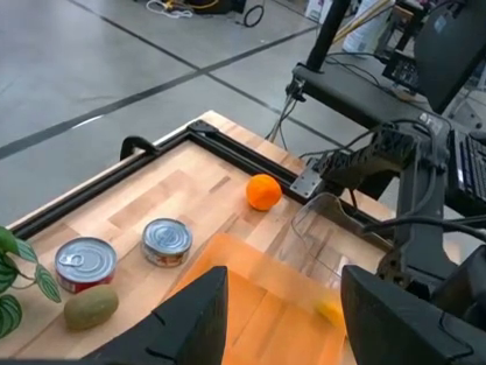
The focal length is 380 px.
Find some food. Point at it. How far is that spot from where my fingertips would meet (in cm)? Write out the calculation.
Where the fingertips would meet: pixel (288, 279), depth ≈ 11.0 cm
Food: pixel (91, 307), depth ≈ 50.1 cm
Ahead = object depth - fingertip depth = 50.1 - 11.0 = 39.1 cm
Right of the fingertips ≈ -22.6 cm
Down from the fingertips ≈ 10.6 cm
Distance = sqrt(ahead^2 + right^2 + down^2) = sqrt(39.1^2 + (-22.6)^2 + 10.6^2) = 46.4 cm
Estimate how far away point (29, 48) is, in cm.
260.3
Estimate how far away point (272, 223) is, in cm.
80.3
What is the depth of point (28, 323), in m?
0.50
